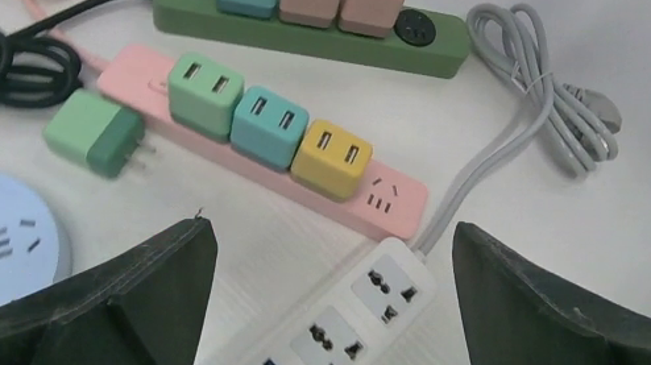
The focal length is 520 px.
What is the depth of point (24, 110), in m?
0.333
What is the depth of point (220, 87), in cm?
29.6
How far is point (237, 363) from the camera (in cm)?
30.4
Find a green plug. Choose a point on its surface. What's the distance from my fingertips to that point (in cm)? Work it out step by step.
Where the fingertips would meet: pixel (332, 228), depth ≈ 15.0 cm
Green plug: pixel (95, 133), depth ≈ 31.3 cm
Forward = object depth - fingertip depth = 31.3 - 15.0 = 16.3 cm
Right of the fingertips ≈ -15.0 cm
Down from the fingertips ≈ -4.0 cm
Distance = √(forward² + right² + down²) = √(16.3² + (-15.0)² + (-4.0)²) = 22.5 cm
